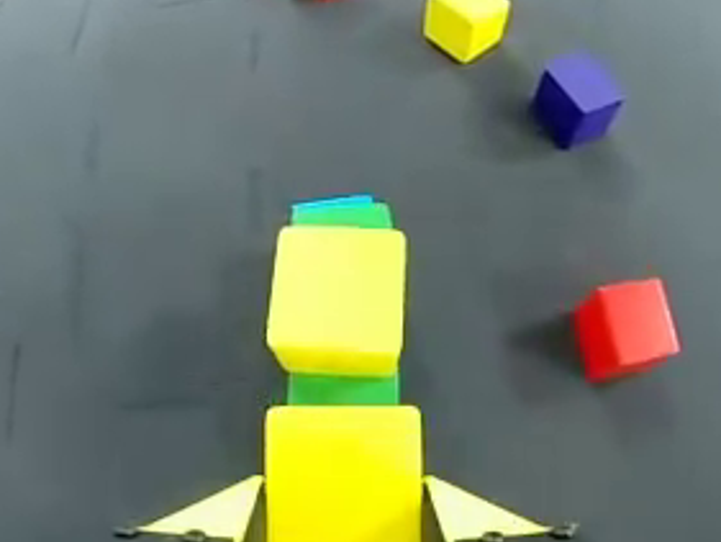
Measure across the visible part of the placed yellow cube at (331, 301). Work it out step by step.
Physical size: about 3.1 cm
Edge pixels: (271, 298), (404, 306)
Apparent size = sqrt((404 - 271)^2 + (306 - 298)^2) = 133 px
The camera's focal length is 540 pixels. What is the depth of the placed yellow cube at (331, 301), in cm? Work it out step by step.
Distance = focal length * physical size / apparent size = 540 * 3.1 / 133 = 12.6 cm
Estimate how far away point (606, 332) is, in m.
0.184
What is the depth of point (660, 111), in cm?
25.1
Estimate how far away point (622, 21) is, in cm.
27.7
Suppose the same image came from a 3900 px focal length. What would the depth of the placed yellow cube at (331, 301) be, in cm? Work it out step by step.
Distance = focal length * physical size / apparent size = 3900 * 3.1 / 133 = 90.9 cm
